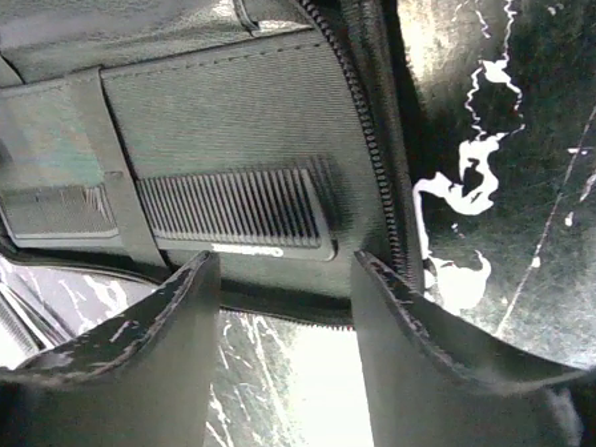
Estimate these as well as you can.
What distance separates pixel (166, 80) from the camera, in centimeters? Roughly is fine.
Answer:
16 cm.
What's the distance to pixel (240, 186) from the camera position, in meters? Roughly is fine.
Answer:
0.16 m.
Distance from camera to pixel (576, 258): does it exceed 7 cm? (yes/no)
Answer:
Yes.
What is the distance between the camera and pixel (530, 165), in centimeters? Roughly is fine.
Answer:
12 cm.
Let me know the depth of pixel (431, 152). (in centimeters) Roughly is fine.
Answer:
13 cm.
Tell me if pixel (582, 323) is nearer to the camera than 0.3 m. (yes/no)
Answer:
Yes.
